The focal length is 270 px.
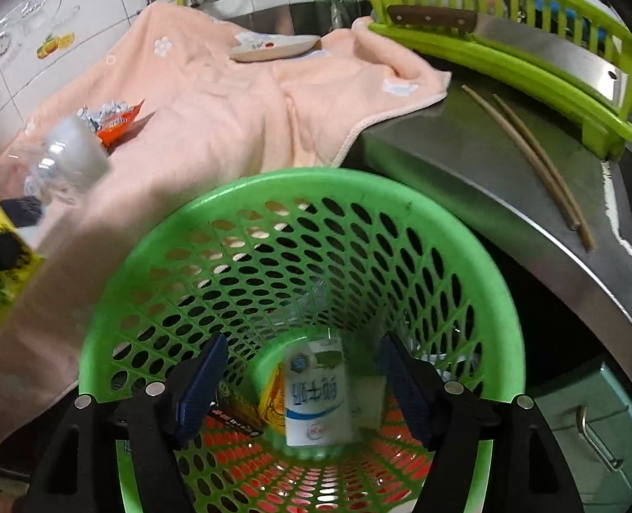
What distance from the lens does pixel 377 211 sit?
19.2 centimetres

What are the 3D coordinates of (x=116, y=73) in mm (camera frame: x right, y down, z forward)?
(-413, -400, 350)

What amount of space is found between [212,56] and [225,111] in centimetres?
35.2

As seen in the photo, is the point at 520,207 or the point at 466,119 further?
the point at 466,119

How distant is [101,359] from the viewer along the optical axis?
13.1 cm

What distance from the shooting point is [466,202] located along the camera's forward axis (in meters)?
0.146

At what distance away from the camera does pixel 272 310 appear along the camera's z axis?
30.7cm

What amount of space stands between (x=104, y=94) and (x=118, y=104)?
0.347 feet

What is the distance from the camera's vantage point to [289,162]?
0.712 feet

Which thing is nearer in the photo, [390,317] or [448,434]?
[448,434]

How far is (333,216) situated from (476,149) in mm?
125

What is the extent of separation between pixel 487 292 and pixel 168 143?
266 mm

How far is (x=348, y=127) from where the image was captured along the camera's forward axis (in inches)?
7.11

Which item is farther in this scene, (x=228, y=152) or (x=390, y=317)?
(x=390, y=317)

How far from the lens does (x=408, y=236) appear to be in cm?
18.6

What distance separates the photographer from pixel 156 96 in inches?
14.15

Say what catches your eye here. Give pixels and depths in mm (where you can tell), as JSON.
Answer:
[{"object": "milk carton", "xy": [316, 402]}, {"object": "peach towel", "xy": [224, 114], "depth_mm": 210}, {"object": "green basket", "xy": [469, 249], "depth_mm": 142}]

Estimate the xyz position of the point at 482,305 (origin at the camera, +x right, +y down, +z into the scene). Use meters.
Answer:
(0.094, 0.027, 0.129)
